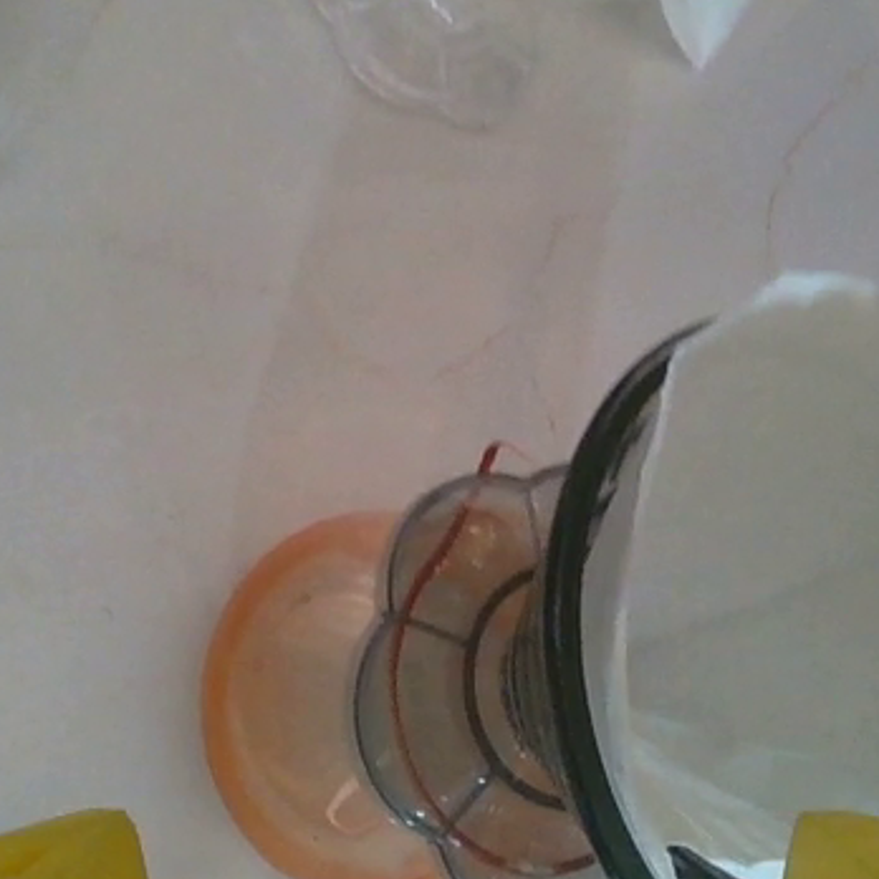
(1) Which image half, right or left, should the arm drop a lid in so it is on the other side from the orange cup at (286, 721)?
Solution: Right.
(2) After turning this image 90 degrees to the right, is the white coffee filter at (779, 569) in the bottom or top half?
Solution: Bottom.
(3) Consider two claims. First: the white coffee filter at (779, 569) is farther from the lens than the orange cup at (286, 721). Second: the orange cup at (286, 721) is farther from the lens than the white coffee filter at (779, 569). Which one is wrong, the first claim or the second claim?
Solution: The first claim.
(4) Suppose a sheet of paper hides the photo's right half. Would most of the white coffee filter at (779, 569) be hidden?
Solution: Yes.
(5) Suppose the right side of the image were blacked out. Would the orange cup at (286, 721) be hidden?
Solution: No.
